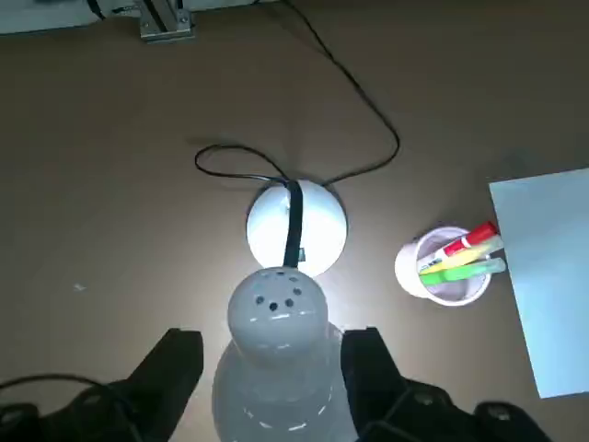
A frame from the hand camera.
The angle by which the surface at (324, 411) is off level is 35°.
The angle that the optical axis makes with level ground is 81°.
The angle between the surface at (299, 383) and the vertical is 39°.
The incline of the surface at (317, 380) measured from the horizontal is 54°.
